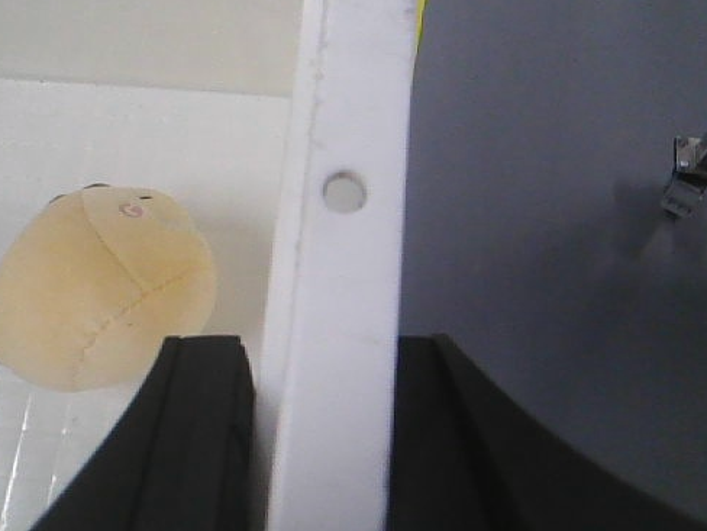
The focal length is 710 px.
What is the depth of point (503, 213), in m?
1.215
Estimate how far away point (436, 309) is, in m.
1.156
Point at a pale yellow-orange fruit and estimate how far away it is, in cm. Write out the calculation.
Position in the image: (100, 285)
Endpoints: (0, 361), (189, 219)
Size in the image = √((189 − 0)² + (361 − 219)²) = 236 px
Physical size ≈ 8.9 cm
Distance from the camera = focal length × physical size / size in the image = 710 × 8.9 / 236 = 26.8 cm
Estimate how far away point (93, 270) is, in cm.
26.4
